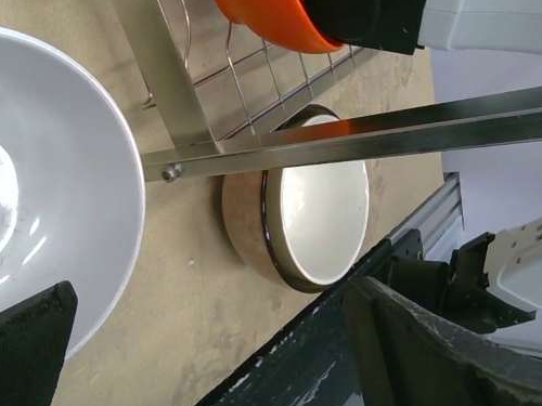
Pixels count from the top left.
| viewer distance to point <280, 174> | 27.8 centimetres |
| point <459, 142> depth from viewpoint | 15.2 centimetres |
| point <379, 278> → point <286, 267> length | 26.1 centimetres |
